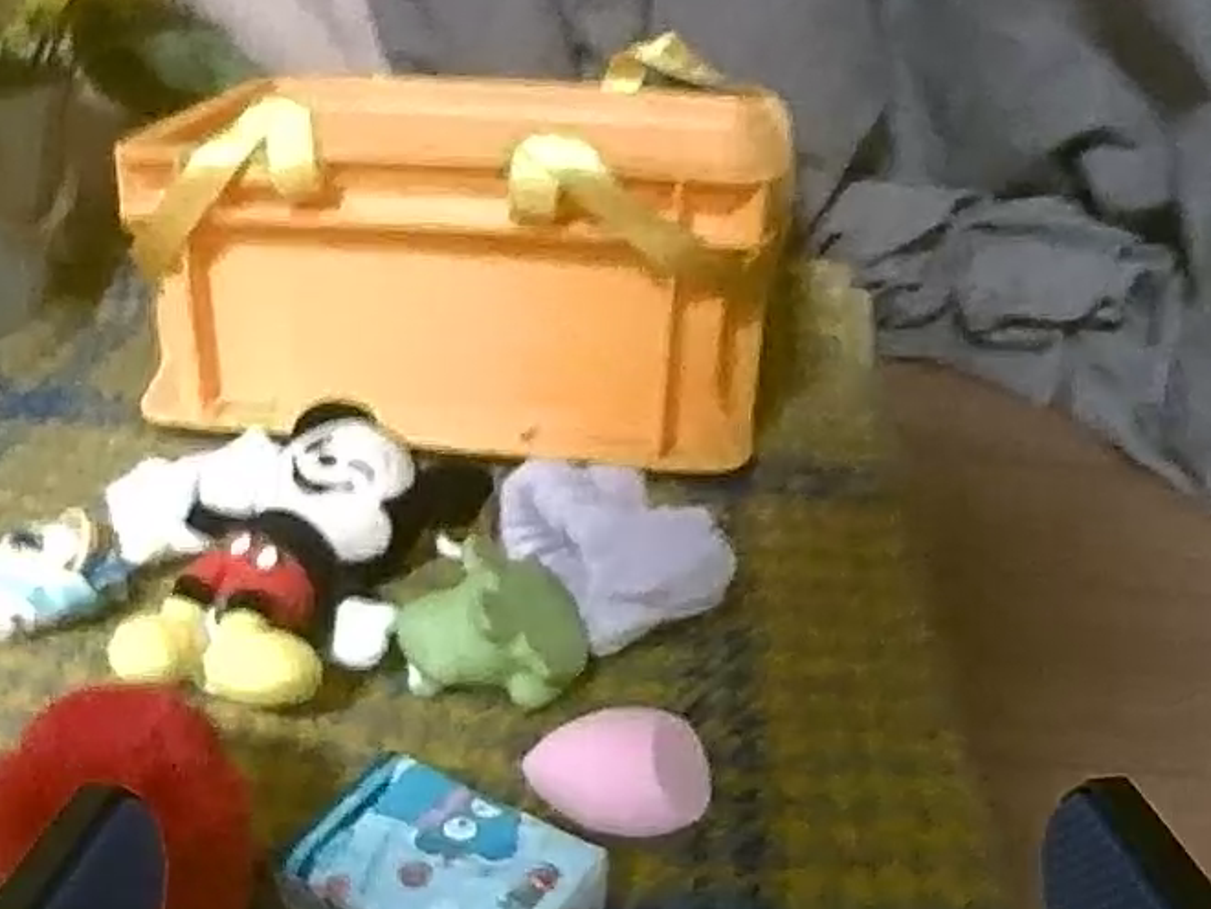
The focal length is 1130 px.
> In the image, should the orange bin at 507,265 move up or down to reach the pink sponge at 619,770?
A) up
B) down
B
> Is a gripper opening of 0.01 meters wide enough to fit around the pink sponge?
A) No
B) Yes
A
> Tell me: right or left, which way does the mouse plush have to move to be centred across the width of the photo?
A) left
B) right
B
> Taking the orange bin at 507,265 as the fixed target, in which direction, right or left, must the mouse plush travel within the frame?
A) right
B) left
A
> Compared to the mouse plush, which way vertically is the pink sponge in the image, down or up?
A) up
B) down
B
